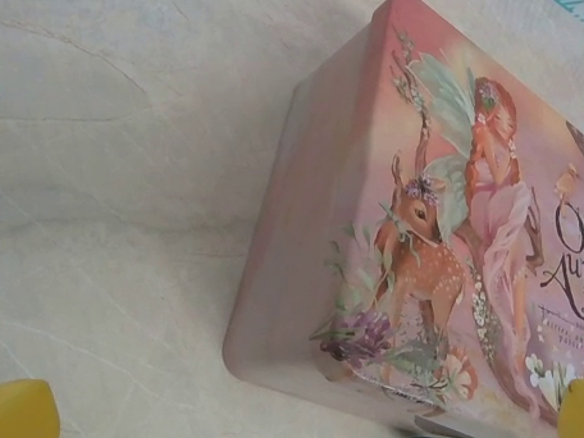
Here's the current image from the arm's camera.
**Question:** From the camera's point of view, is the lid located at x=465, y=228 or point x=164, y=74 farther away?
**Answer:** point x=164, y=74

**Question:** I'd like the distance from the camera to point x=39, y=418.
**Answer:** 8.9 centimeters

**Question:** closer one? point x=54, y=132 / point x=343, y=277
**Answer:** point x=343, y=277

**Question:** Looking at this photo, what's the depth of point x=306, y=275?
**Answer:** 18.3 centimeters

